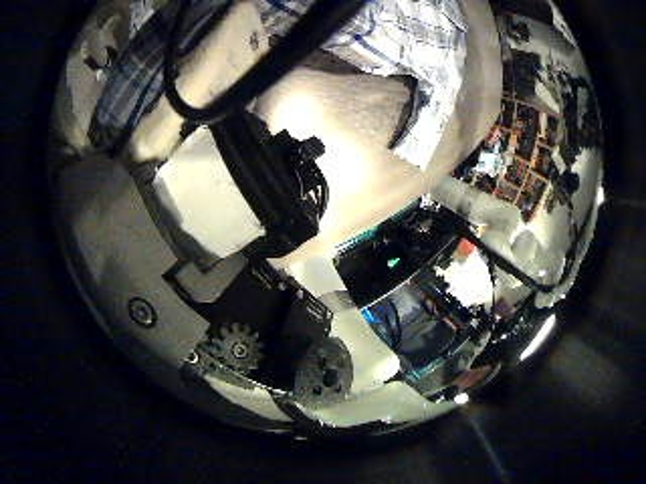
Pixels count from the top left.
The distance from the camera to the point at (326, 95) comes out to 134 millimeters.
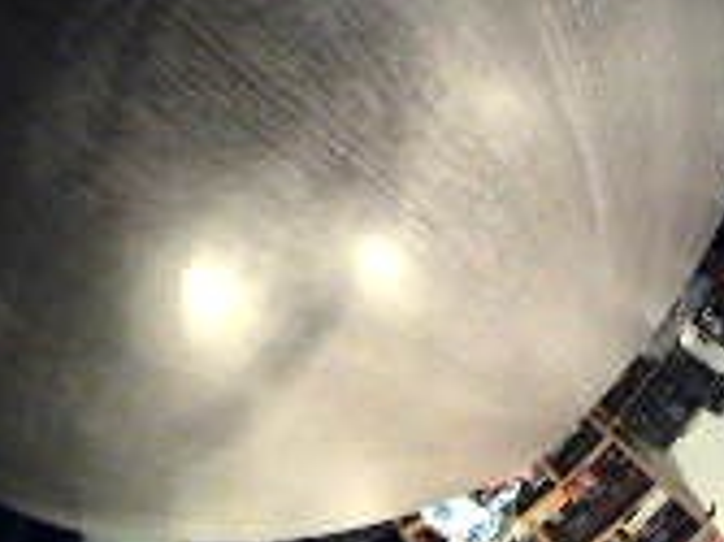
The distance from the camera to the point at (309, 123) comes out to 74 millimeters.
